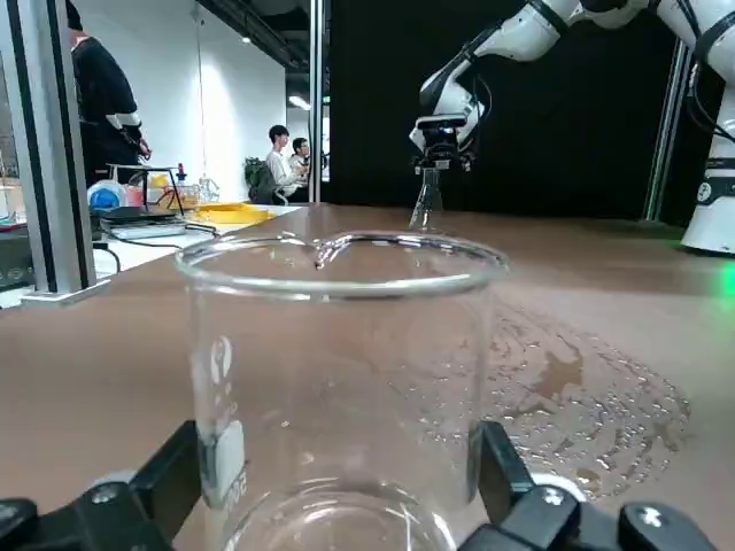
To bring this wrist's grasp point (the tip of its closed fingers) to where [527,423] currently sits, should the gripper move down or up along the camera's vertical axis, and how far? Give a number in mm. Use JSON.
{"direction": "down", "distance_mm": 34}

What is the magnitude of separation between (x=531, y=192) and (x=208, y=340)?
1.580 metres

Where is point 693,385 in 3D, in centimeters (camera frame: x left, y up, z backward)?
(-23.4, -7.5, -31.9)

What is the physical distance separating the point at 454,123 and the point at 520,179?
2.401 feet

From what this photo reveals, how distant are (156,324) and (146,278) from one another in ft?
0.581

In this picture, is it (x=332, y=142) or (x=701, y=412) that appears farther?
(x=332, y=142)

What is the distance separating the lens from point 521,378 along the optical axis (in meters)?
0.322

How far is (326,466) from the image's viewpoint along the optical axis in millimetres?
137

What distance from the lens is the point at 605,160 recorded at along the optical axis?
4.916ft

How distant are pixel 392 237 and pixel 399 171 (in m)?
1.424

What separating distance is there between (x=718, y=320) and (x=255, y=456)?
0.520 m

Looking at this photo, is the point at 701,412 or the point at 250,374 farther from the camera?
the point at 701,412

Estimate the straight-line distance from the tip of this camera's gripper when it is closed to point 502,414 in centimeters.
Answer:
15.0

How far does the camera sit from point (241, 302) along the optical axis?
131mm

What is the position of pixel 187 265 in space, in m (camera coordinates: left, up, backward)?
(0.056, 0.005, -0.138)

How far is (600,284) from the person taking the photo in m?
0.606

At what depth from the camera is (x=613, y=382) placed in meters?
0.319

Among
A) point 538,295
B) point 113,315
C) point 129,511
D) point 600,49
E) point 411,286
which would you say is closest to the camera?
point 129,511

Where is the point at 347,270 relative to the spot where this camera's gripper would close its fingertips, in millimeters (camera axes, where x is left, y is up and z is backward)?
(1, 56, -38)

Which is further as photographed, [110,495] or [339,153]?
[339,153]

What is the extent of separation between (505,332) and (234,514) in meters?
0.322

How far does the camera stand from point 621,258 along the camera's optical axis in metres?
0.791

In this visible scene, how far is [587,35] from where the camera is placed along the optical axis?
1.405 meters

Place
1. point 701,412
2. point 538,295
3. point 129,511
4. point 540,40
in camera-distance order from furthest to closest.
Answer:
1. point 540,40
2. point 538,295
3. point 701,412
4. point 129,511

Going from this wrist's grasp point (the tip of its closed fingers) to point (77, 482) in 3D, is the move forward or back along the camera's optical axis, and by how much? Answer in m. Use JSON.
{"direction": "forward", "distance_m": 0.046}

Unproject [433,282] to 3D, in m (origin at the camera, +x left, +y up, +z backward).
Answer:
(-0.019, 0.000, -0.133)

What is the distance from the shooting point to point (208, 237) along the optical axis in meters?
0.873
